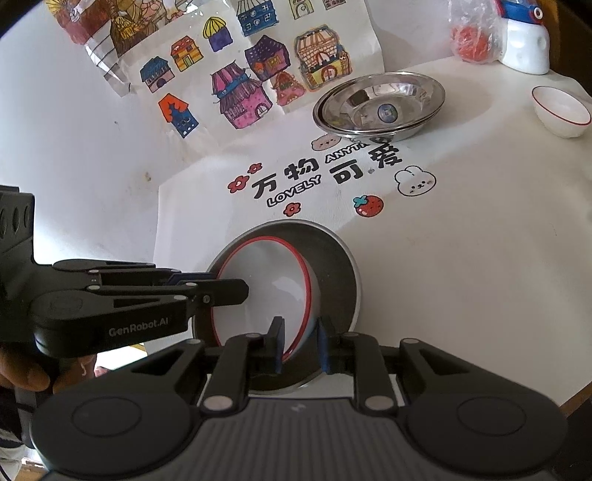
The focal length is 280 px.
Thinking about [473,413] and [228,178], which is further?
[228,178]

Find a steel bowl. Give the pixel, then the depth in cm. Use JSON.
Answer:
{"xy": [333, 266], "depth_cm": 16.1}

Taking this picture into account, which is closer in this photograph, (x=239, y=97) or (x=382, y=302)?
(x=382, y=302)

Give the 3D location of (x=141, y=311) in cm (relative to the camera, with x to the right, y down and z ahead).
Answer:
(-7.7, 2.6, 11.6)

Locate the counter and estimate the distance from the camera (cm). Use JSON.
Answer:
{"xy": [462, 259], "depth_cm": 18.7}

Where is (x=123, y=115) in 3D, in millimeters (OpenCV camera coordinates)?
(-280, -227, 327)

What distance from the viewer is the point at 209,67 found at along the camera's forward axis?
0.316m

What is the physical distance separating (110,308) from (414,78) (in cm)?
40.2

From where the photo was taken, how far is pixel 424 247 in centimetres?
20.6

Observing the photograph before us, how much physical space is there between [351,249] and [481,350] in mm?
135

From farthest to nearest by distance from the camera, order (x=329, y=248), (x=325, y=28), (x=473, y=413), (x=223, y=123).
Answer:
(x=223, y=123), (x=325, y=28), (x=329, y=248), (x=473, y=413)

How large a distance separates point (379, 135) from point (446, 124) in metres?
0.093

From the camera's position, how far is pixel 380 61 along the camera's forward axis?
353mm

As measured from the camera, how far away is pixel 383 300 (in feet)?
0.651

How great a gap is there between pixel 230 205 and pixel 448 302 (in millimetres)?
264

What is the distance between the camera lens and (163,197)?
1.370 ft

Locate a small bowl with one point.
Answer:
[560, 111]

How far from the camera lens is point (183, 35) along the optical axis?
264 mm

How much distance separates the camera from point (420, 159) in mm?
253

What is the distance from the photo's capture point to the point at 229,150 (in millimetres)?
406
